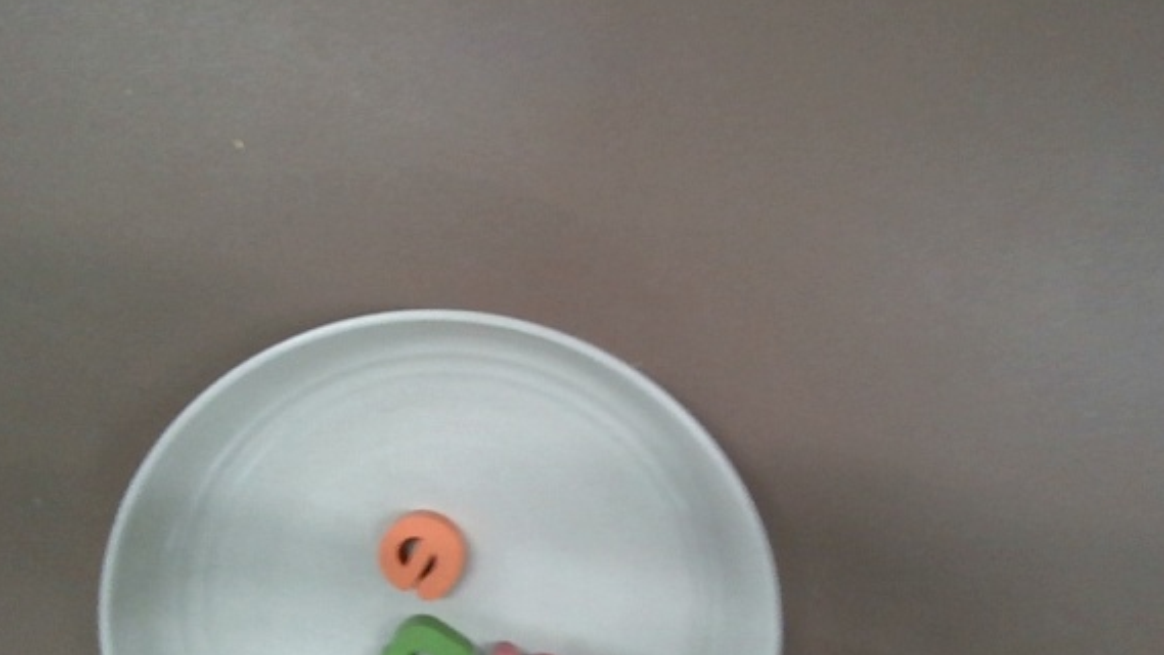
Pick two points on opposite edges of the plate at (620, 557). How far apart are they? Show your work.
Physical size ≈ 19.9 cm
Edges: (101, 618), (780, 618)
Apparent size = 780 − 101 = 679 px
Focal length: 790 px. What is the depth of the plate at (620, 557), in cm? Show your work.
Depth = focal length × physical size ÷ apparent size = 790 × 19.9 ÷ 679 = 23.2 cm
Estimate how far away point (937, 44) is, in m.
0.227
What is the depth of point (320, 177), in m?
0.231
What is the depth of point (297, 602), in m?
0.249
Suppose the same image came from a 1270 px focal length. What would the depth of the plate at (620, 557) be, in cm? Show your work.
Depth = focal length × physical size ÷ apparent size = 1270 × 19.9 ÷ 679 = 37.2 cm
